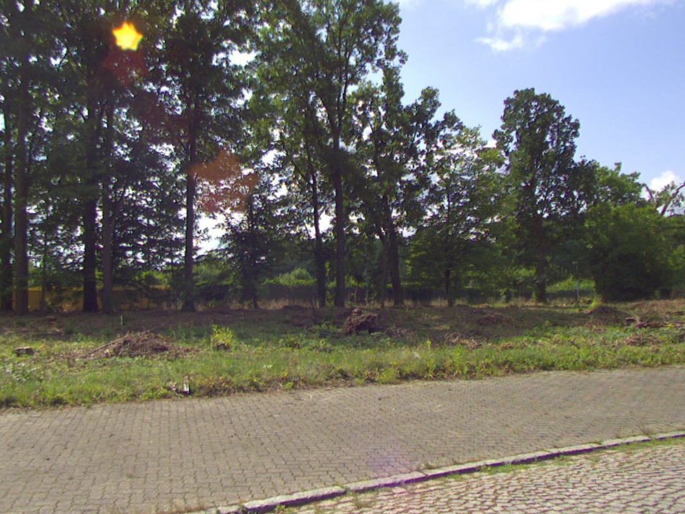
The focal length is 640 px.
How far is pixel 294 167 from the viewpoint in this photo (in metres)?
53.1

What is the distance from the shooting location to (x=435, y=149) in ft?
184

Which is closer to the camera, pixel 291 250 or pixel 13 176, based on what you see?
pixel 13 176

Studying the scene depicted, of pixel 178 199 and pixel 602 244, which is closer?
pixel 178 199

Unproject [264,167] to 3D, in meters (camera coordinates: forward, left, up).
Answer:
(46.76, 5.72, 6.28)

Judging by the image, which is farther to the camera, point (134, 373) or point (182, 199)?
point (182, 199)

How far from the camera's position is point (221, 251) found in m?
43.4

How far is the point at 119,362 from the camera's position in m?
11.9

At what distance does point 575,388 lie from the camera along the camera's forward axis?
11.4 meters

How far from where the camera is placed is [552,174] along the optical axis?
237 ft

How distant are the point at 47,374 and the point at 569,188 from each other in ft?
220

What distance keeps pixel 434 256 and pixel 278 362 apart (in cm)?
4575

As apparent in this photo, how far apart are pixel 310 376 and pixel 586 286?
75045mm

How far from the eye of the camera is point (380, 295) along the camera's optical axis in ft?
178

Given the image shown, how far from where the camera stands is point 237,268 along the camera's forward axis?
44477mm

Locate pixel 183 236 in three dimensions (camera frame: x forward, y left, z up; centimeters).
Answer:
(4149, 1049, 133)

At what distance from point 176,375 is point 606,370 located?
858cm

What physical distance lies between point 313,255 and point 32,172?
74.6 feet

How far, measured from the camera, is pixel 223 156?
146 feet

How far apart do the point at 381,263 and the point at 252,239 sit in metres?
11.3

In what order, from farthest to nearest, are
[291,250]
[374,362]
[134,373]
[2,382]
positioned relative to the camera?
[291,250] → [374,362] → [134,373] → [2,382]

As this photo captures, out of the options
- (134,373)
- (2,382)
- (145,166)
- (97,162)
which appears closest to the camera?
(2,382)

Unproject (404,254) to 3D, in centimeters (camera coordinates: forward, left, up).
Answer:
(5721, -526, 21)
